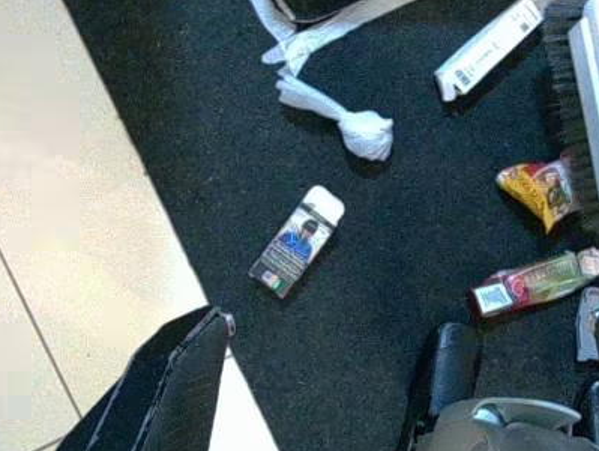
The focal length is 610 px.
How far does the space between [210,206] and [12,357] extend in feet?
0.910

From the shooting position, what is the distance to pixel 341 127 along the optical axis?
663 millimetres

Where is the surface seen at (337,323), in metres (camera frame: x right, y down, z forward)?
(0.043, 0.109, 0.674)

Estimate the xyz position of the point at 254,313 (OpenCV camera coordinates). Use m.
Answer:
(-0.049, 0.097, 0.682)

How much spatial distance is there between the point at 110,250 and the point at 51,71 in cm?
21.1

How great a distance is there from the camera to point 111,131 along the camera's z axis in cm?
70.8

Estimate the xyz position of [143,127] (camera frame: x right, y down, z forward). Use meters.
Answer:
(-0.172, -0.110, 0.704)

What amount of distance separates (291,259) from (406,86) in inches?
9.16

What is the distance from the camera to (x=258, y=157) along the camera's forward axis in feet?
2.264

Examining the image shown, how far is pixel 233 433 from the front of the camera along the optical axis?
0.677 meters

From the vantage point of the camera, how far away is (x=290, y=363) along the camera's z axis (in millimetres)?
676

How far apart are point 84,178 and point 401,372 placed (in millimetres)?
415

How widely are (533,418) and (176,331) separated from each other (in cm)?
28.5

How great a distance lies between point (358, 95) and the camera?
2.243 feet

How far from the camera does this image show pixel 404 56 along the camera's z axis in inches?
26.86

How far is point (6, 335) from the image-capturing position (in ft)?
2.331

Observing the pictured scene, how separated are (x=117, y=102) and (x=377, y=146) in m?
0.295

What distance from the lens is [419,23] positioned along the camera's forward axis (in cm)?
68.3
